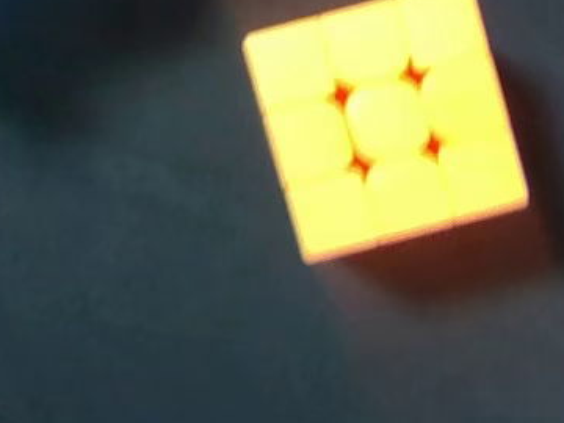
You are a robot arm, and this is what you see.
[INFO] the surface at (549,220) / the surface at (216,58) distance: 11.1 cm.
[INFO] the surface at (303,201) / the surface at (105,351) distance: 9.6 cm.
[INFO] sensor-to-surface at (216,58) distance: 28.8 cm.
